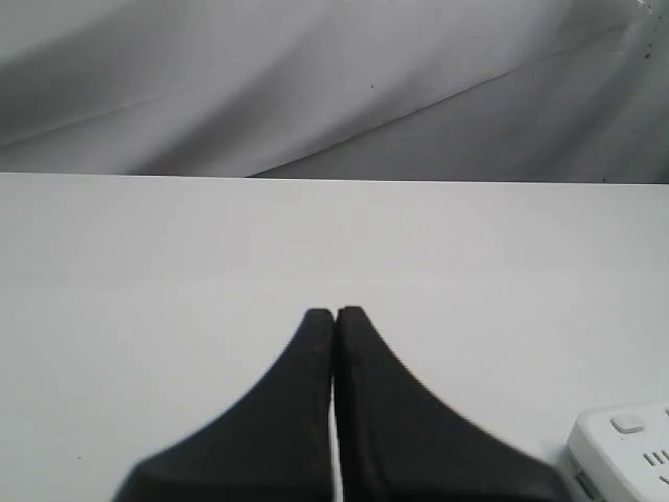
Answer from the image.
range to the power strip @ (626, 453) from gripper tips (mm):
253
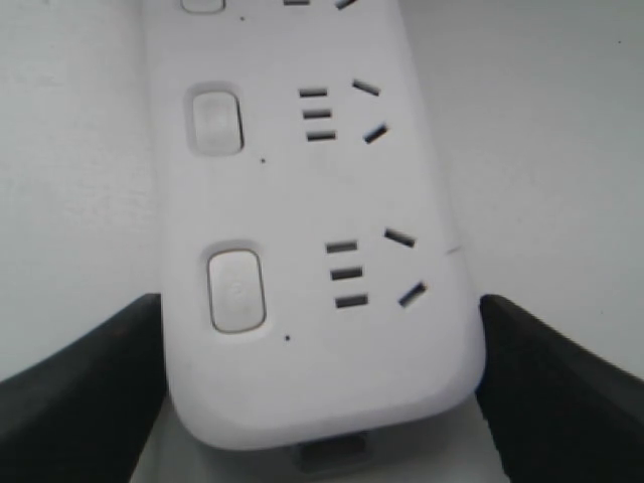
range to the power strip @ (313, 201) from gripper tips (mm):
37
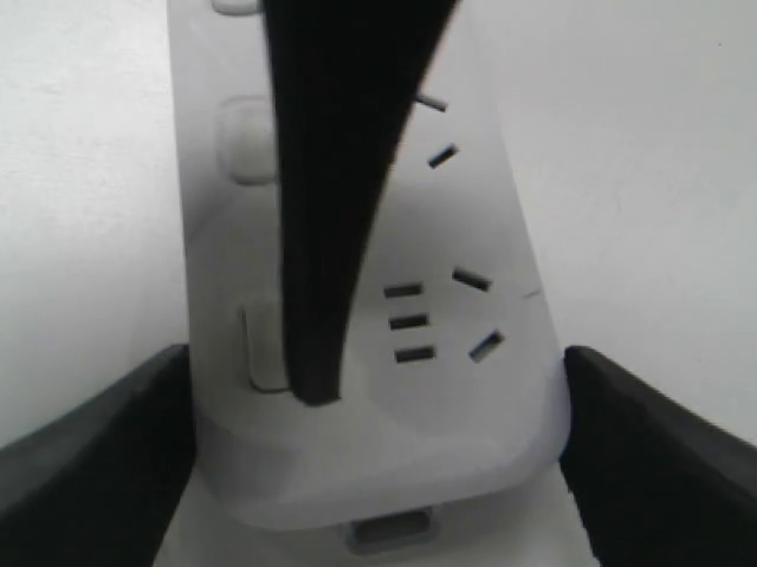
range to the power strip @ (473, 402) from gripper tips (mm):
23
